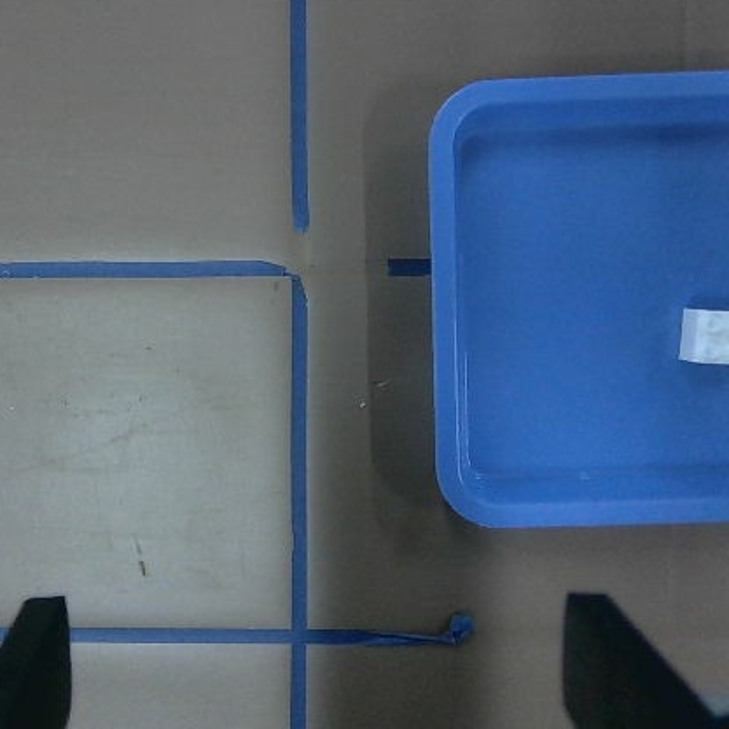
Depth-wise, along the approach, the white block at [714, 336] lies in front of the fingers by 333 millimetres.
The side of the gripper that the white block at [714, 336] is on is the right.
